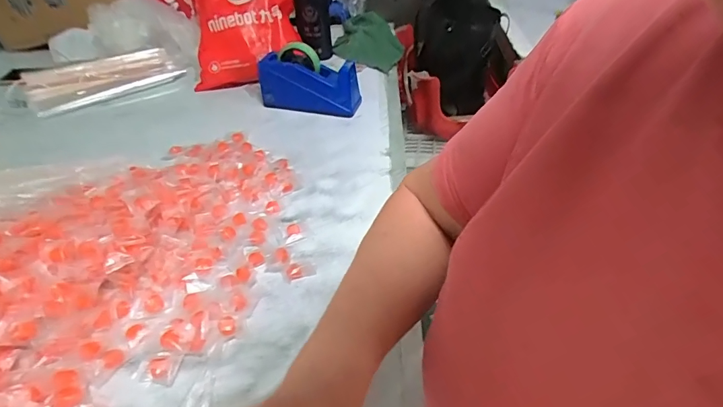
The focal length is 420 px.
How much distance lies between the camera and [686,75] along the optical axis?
0.558 ft

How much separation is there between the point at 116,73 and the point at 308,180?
0.650 metres

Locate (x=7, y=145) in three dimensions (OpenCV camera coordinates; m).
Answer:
(-0.738, -0.120, 0.876)

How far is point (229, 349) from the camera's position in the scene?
0.484 meters

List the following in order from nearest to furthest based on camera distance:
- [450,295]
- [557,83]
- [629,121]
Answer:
1. [629,121]
2. [557,83]
3. [450,295]

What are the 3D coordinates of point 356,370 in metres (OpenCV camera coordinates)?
(-0.003, 0.102, 0.256)

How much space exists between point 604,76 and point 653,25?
0.027 m

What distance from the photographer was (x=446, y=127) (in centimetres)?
101.7

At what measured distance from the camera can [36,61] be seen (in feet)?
3.837

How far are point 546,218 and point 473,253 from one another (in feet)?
0.170

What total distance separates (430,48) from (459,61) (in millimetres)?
95

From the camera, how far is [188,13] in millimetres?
1246

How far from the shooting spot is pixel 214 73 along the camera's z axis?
0.931 meters

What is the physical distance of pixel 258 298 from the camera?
53.9 cm

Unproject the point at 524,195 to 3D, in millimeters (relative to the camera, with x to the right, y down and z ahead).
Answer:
(89, -4, 228)

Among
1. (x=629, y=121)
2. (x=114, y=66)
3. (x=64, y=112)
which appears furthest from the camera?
(x=114, y=66)

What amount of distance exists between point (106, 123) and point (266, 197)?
506 millimetres

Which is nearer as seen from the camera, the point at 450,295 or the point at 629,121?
the point at 629,121

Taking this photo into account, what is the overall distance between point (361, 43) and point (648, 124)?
98.8 cm

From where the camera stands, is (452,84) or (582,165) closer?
(582,165)

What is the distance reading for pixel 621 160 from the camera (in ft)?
0.618

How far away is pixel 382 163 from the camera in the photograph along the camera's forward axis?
0.738 meters

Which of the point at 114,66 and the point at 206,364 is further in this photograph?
the point at 114,66
